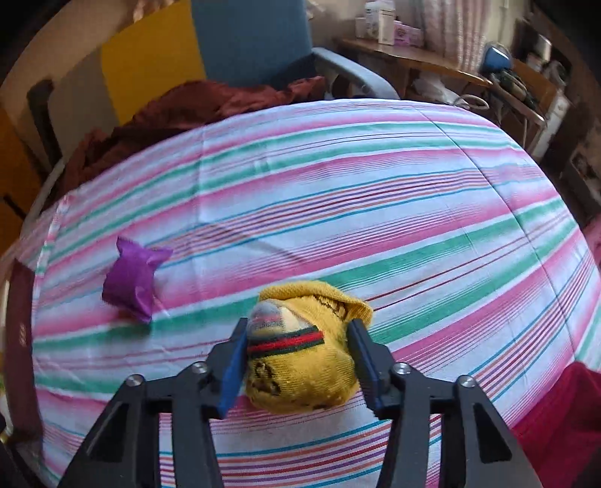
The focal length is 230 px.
[request] Which is nearest the camera out of the rolled yellow sock at (x=304, y=356) and the crumpled purple wrapper at (x=131, y=279)?
[reply] It looks like the rolled yellow sock is nearer.
[request] How far away does the spot at (x=282, y=160) sit from the point where this was shot? [mm]
[reply] Approximately 223 millimetres.
[request] How far are the crumpled purple wrapper at (x=131, y=279) and the spot at (x=239, y=75) from each other? [mm]
[reply] I'd say 772 millimetres.
[request] Could you estimate how much farther the spot at (x=446, y=170) is from the camera than the spot at (x=387, y=317)? [mm]
[reply] The gap is 64 millimetres.
[request] What is the direct line distance between the rolled yellow sock at (x=304, y=356) and the striped tablecloth at (x=338, y=210)? [mm]
[reply] It's about 130 millimetres.
